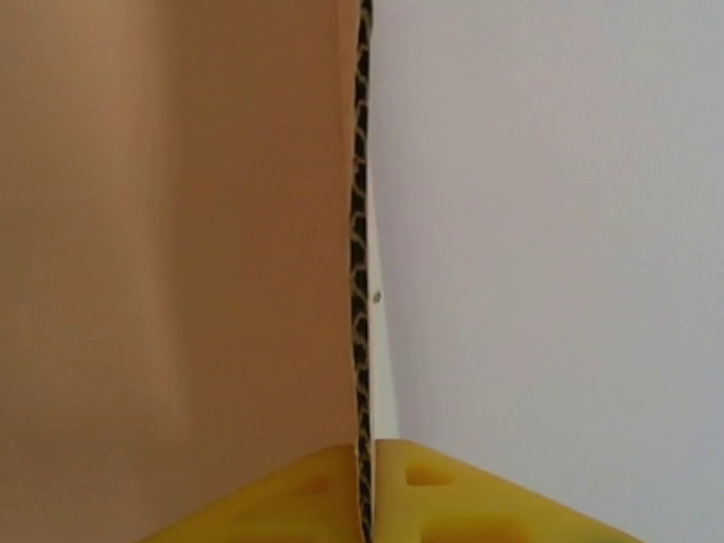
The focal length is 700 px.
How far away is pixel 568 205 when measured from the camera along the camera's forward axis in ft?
1.328

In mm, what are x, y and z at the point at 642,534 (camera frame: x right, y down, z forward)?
(184, 172, 478)

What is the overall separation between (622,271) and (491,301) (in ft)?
0.263

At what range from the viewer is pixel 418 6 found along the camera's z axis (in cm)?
38.4

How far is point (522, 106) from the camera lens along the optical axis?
39.0 cm

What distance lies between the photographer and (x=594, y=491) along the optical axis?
18.76 inches

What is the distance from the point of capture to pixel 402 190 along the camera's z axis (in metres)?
0.432

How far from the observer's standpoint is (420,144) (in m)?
0.417

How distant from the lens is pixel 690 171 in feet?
1.237

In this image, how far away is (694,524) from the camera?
46.3 cm

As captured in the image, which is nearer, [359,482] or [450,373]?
[359,482]

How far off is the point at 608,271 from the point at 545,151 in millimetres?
81

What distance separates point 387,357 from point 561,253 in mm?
138

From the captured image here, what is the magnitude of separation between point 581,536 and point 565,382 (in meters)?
0.400

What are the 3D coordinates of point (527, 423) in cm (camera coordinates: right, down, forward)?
(10.9, 9.9, 47.1)

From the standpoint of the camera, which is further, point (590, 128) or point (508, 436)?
point (508, 436)

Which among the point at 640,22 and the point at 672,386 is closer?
the point at 640,22

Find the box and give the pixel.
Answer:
(76, 140)
